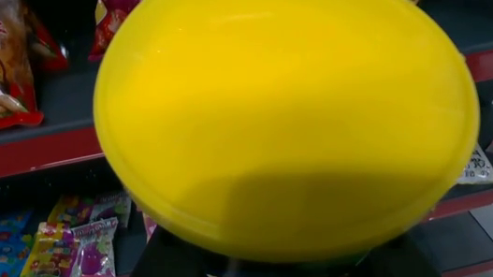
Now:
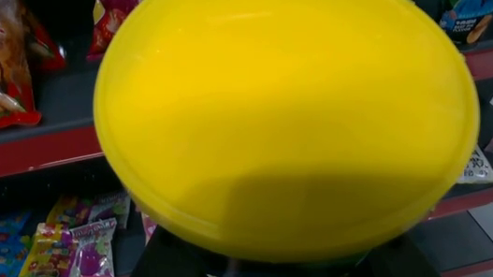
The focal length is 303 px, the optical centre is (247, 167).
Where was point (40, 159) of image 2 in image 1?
[42, 159]
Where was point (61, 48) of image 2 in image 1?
[63, 48]
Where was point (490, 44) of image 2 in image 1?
[491, 45]
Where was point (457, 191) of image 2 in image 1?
[458, 191]
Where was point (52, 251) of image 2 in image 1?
[54, 250]
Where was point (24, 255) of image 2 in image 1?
[26, 254]
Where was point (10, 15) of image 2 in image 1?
[13, 15]
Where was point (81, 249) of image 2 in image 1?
[83, 248]
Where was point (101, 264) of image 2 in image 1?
[102, 263]
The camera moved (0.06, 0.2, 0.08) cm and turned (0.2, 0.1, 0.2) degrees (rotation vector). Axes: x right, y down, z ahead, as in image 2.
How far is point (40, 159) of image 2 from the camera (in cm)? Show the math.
Match in image 1: (42, 159)
Lens distortion: small
Without the rotation = (42, 159) rotated by (-0.2, -0.1, -0.2) degrees = (41, 161)
Disparity in y = 161 - 159 = 2 px, too small to triangulate
Depth by eye: about 37.6 cm
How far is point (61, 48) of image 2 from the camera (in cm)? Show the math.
Match in image 1: (63, 48)
Lens distortion: small
Without the rotation = (63, 48) rotated by (-0.2, -0.1, -0.2) degrees = (62, 50)
Disparity in y = 50 - 48 = 2 px, too small to triangulate
Depth by eye: about 49.9 cm
